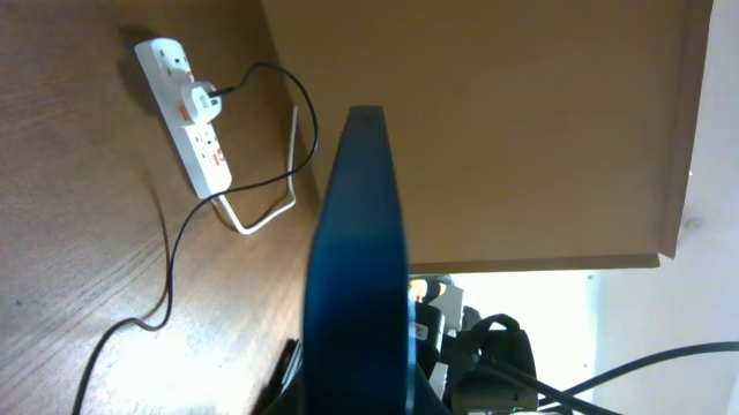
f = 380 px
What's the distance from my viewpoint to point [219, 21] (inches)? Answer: 24.4 inches
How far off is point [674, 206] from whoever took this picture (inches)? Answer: 31.4 inches
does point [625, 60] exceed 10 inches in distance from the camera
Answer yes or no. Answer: yes
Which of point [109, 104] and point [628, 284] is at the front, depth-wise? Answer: point [109, 104]
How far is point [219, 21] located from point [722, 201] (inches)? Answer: 118.5 inches
